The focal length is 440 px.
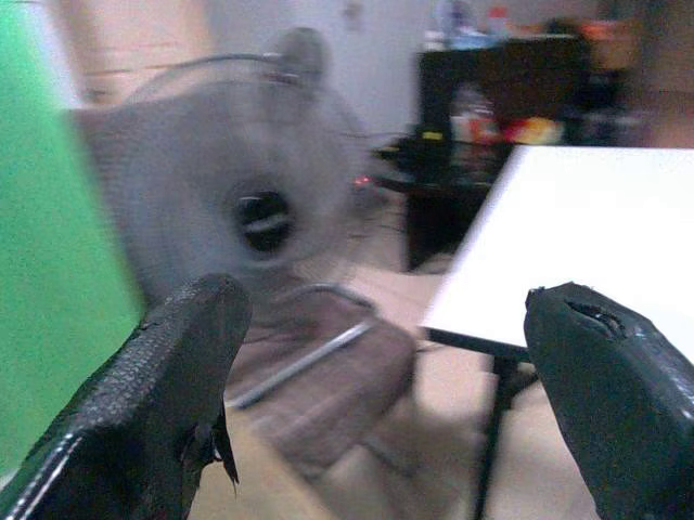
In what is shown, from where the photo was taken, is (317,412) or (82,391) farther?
(317,412)

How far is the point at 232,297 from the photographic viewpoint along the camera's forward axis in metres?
0.092

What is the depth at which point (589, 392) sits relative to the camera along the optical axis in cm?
7.6

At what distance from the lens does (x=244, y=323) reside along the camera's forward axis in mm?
102

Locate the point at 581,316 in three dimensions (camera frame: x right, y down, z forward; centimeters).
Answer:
(4.1, 1.0, 7.9)

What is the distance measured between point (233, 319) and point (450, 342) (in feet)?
1.112

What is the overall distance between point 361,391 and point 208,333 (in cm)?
73.5

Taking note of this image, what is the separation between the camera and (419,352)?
0.883 meters

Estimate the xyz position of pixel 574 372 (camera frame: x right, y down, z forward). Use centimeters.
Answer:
(4.0, 2.0, 8.0)

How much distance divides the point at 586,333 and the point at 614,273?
0.455 m

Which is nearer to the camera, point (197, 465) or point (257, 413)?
point (197, 465)

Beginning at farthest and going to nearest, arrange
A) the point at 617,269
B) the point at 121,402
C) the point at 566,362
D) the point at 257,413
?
the point at 257,413, the point at 617,269, the point at 566,362, the point at 121,402

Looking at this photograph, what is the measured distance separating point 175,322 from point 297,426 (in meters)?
0.694

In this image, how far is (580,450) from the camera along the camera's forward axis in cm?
8.0

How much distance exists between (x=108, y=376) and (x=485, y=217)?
621 mm

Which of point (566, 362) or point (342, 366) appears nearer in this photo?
point (566, 362)

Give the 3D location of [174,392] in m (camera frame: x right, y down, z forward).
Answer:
(-0.026, 0.020, 0.065)

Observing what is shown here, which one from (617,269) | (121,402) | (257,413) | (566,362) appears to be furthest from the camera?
(257,413)

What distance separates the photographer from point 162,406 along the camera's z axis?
0.062 meters

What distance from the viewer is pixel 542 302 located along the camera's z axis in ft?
0.297

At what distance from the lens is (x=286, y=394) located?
2.480 feet

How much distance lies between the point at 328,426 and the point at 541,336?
70.8 cm

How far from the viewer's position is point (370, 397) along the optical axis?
793 mm
